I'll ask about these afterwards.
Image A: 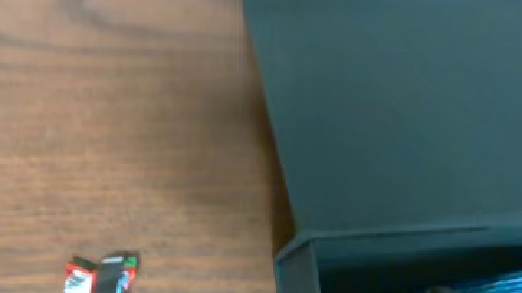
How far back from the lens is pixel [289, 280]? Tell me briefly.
Roughly 24.3 centimetres.
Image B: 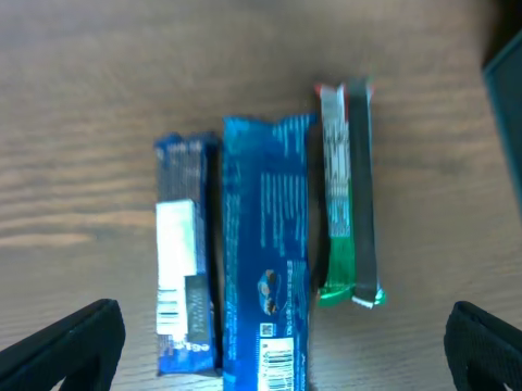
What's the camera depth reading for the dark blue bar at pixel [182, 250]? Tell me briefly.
19.7 centimetres.
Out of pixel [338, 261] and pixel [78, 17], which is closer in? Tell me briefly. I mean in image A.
Pixel [338, 261] is closer to the camera.
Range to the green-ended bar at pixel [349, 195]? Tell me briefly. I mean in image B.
The green-ended bar at pixel [349, 195] sits about 19.7 centimetres away.
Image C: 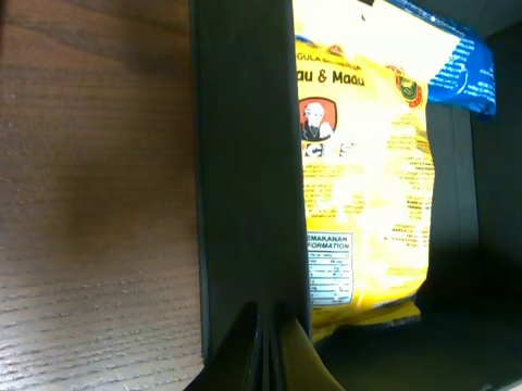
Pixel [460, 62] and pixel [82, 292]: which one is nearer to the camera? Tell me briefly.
Pixel [82, 292] is nearer the lens.
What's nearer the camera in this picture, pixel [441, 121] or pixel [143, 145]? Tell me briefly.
It's pixel [143, 145].
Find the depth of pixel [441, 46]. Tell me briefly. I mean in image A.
The depth is 31.8 centimetres.
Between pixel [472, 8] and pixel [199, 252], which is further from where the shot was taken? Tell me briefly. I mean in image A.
Pixel [472, 8] is further.
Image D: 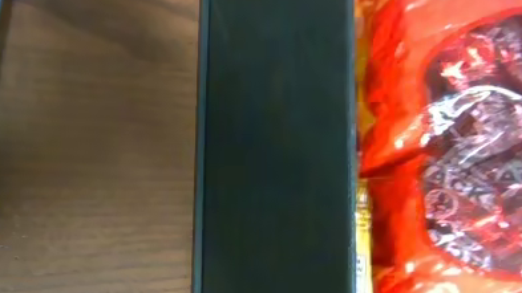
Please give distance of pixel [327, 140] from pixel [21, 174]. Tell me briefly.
Best guess: 10.1 centimetres.
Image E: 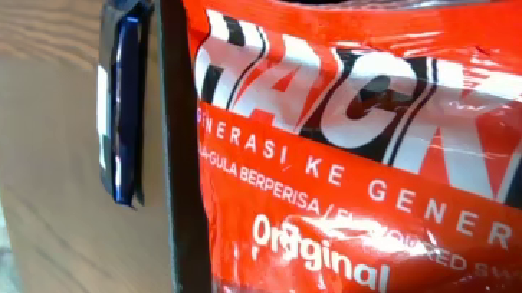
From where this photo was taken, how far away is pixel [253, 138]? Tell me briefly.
Somewhere near 11.8 centimetres.
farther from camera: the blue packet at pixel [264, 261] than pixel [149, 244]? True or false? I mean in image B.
false
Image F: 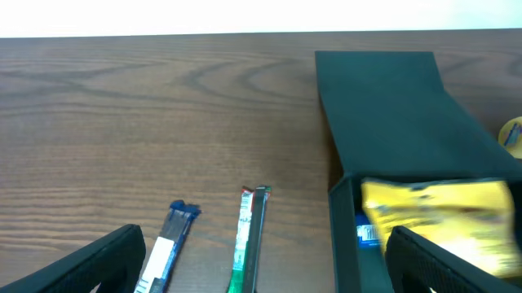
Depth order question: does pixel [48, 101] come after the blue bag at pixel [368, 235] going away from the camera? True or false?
true
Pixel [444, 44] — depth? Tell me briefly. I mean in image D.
I'd estimate 13.0 centimetres.
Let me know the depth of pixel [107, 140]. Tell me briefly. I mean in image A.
Looks like 28.2 centimetres.
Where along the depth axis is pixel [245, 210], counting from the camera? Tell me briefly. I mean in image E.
That's 11.9 centimetres.
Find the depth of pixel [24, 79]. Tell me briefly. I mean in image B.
The depth is 25.0 centimetres.
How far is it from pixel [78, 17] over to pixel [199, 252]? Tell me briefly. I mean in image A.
I'd say 17.9 centimetres.
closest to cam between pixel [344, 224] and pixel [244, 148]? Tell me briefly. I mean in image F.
Pixel [344, 224], by the look of it.
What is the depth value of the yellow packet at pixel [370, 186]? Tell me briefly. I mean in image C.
I'd say 15.9 centimetres.
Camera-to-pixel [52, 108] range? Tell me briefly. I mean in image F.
The camera is 40.5 centimetres from pixel [52, 108].
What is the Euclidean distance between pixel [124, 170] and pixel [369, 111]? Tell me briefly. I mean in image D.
They're about 8.9 centimetres apart.
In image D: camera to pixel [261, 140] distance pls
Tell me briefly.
Roughly 14.4 centimetres from the viewpoint.
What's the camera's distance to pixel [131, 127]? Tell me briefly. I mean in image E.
Roughly 30.7 centimetres from the viewpoint.
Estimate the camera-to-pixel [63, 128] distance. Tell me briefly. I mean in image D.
Somewhere near 14.7 centimetres.
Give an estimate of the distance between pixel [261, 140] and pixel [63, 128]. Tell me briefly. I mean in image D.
Approximately 7.1 centimetres.
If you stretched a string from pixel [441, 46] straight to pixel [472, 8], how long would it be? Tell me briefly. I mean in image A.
Approximately 4.6 centimetres.
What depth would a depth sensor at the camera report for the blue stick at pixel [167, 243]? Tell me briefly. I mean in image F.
Somewhere near 31.0 centimetres.
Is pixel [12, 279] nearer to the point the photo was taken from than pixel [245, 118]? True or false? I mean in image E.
false
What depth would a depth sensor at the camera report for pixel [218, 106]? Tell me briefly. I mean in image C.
Roughly 13.9 centimetres.
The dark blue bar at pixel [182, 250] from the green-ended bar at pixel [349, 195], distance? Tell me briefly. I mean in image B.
~9.7 centimetres
